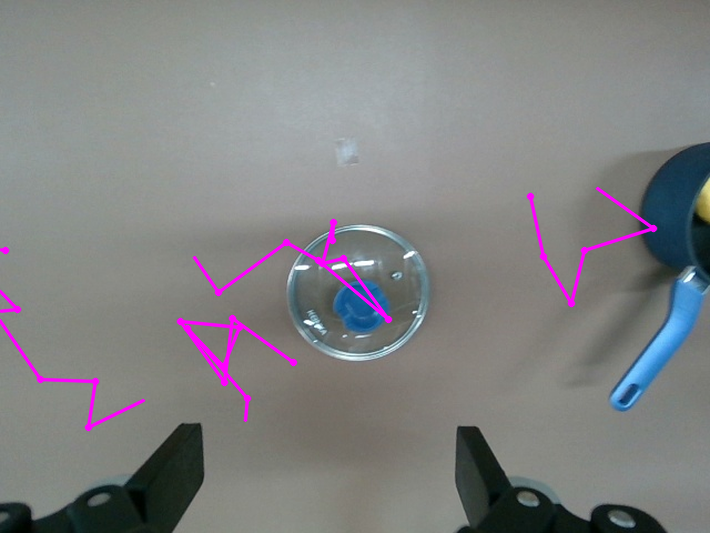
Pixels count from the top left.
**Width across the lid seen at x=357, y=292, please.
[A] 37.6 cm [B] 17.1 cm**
[B]

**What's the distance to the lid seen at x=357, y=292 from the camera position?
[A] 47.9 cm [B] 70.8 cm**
[A]

